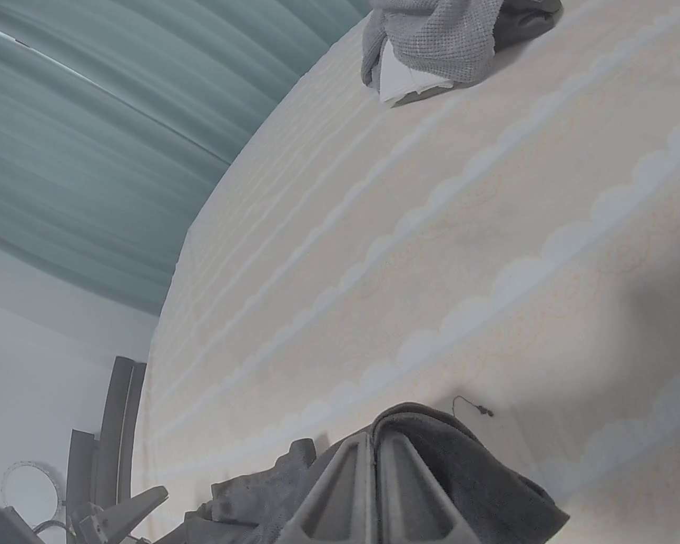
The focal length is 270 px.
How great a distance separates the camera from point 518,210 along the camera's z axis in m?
0.117

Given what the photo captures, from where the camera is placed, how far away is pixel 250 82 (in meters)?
1.118

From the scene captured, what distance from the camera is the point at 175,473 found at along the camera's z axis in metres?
0.316

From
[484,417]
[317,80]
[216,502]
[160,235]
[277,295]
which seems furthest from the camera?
[160,235]

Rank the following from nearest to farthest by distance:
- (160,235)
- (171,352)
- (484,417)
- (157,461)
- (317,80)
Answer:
(484,417), (157,461), (171,352), (317,80), (160,235)

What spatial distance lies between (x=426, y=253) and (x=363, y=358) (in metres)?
0.070

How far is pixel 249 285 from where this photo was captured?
0.326m

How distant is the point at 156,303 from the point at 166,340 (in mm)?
1850

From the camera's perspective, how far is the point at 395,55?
8.06 inches

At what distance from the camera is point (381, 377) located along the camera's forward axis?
13.7 centimetres

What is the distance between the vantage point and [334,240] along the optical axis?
0.742 feet

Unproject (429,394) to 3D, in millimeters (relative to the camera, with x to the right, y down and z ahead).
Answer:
(40, 56, 114)

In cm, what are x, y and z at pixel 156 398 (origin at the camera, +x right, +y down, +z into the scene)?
(-44.9, 29.1, 55.2)

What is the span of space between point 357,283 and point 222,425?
0.214 m

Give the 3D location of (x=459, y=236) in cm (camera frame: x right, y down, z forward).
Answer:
(6.3, -2.0, 13.7)

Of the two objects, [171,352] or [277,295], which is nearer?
[277,295]

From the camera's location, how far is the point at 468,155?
156 millimetres

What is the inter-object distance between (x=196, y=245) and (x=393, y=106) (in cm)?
78.4

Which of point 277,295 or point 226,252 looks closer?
point 277,295

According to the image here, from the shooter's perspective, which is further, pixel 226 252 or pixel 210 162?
pixel 210 162

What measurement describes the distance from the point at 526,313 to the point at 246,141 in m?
1.513

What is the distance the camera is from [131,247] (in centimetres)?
167.4

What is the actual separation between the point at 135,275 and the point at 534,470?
8.011ft
